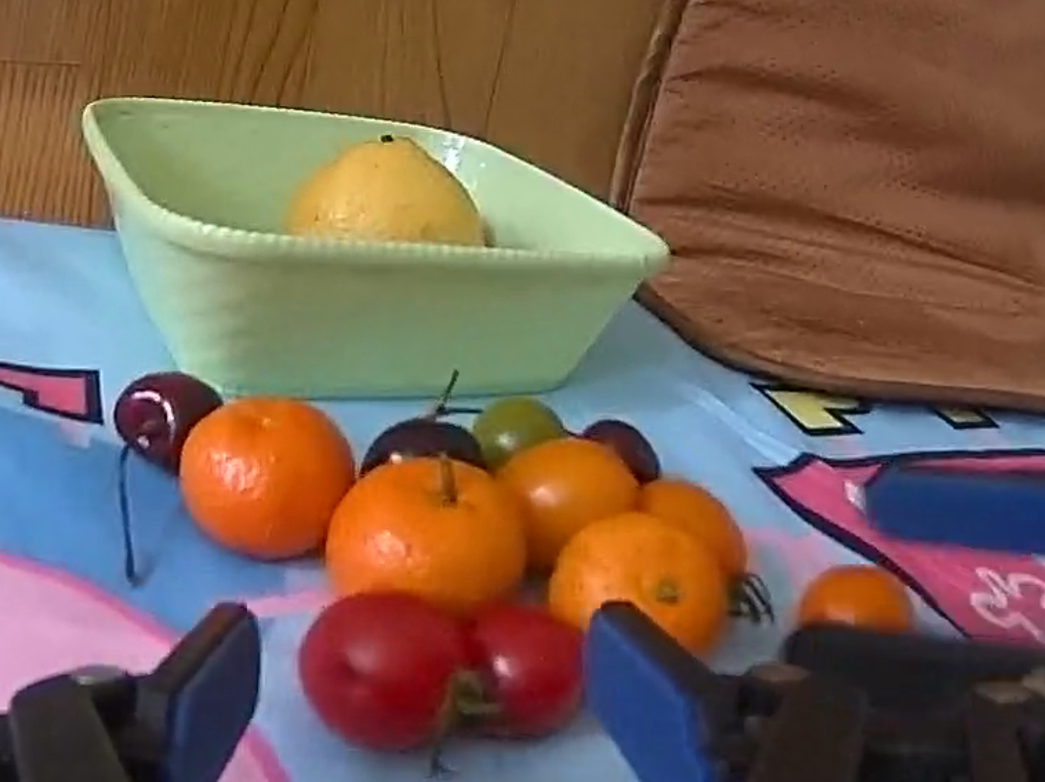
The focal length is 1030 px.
[request] how wide the red tomato near <378, 661> is? Use centimeters.
[reply] Roughly 2.8 cm
[request] Can you estimate how far the red tomato near <378, 661> is from the brown cushion near <877, 126>? Use centimeters.
[reply] Roughly 44.6 cm
[request] Tell which is farther away: the green basket or the red tomato near <378, 661>.
[reply] The green basket
[request] What is the true 3D distance from the green basket near <271, 313> to the green fruit near <516, 425>? Use centimeters.
[reply] Roughly 6.8 cm
